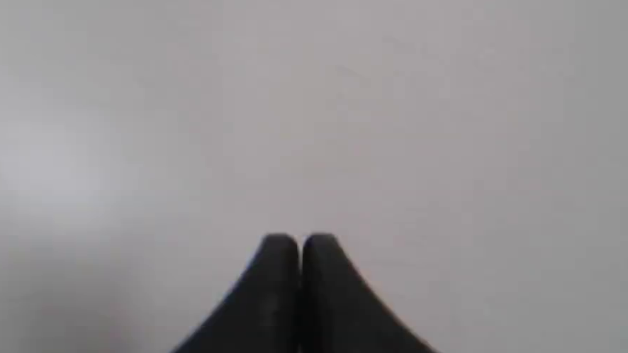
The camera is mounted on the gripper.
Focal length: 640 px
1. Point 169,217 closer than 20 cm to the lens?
no
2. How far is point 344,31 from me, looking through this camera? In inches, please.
10.9 in
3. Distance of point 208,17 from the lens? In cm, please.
30.5 cm
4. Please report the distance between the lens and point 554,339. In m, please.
0.231 m
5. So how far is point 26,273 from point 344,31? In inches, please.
7.8 in
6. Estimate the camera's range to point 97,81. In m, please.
0.325 m
